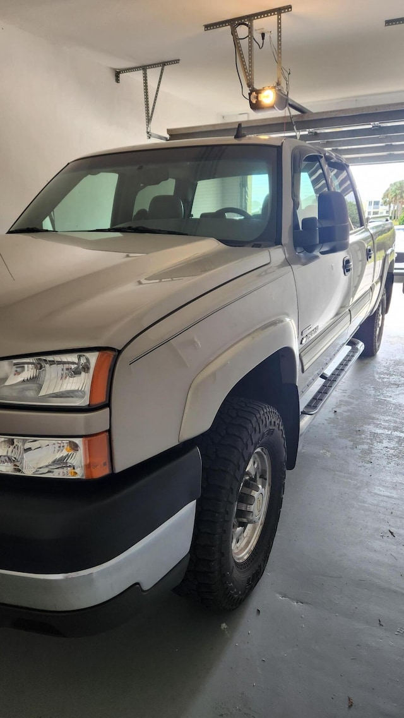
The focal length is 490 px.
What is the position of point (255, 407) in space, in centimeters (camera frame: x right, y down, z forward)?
(19, 17, 173)

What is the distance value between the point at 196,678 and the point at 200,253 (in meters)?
1.42

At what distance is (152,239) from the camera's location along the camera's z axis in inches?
81.0

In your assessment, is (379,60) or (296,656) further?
(379,60)

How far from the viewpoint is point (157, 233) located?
2195mm

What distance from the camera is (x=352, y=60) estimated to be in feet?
21.9

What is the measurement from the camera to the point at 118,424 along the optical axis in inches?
44.4

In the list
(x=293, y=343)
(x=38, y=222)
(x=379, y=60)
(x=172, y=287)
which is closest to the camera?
(x=172, y=287)

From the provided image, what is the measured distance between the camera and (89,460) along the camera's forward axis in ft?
3.61

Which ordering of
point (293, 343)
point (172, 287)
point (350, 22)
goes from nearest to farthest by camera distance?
point (172, 287) → point (293, 343) → point (350, 22)

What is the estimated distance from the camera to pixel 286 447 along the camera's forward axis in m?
2.17

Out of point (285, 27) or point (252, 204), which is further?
point (285, 27)

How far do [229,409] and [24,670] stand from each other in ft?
3.52

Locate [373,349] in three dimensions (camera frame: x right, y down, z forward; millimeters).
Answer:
(1735, -96, 5012)

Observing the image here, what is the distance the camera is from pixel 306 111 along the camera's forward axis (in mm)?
6504

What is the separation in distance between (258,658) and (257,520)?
1.49 feet

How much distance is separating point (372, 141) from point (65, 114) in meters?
4.92

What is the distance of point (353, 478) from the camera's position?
109 inches

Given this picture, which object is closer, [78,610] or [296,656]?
[78,610]

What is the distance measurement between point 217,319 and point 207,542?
2.28 ft

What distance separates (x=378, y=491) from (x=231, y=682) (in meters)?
1.41

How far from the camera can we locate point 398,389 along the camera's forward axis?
13.8 ft

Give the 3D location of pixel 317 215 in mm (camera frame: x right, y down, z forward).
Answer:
(611, -763, 2625)
